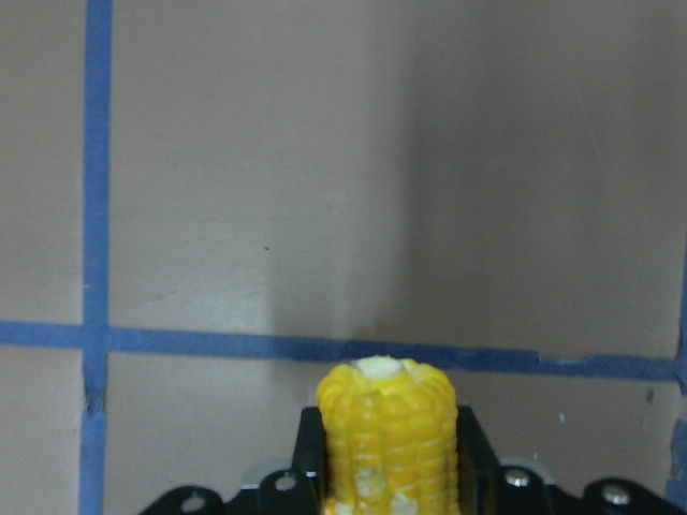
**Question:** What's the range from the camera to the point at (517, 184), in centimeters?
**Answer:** Close to 19.7 centimeters.

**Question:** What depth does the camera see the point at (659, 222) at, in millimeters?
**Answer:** 198 millimeters.

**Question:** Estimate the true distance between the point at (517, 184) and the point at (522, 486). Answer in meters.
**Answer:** I'd say 0.122 meters.

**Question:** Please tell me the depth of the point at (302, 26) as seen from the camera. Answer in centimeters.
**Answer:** That's 19.1 centimeters.

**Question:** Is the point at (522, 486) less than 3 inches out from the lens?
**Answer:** no

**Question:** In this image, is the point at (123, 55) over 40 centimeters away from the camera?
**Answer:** no

